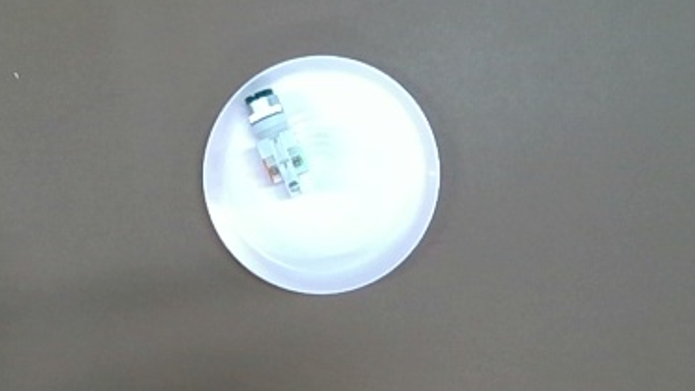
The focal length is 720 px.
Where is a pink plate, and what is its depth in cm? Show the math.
Position in the image: (369, 229)
Edges: (238, 91), (405, 258)
Apparent size = sqrt((405 - 238)^2 + (258 - 91)^2) = 236 px
True size ≈ 18.5 cm
Distance from the camera = focal length * true size / apparent size = 720 * 18.5 / 236 = 56.4 cm
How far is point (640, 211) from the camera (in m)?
0.57
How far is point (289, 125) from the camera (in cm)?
56.8
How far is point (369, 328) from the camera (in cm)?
59.5
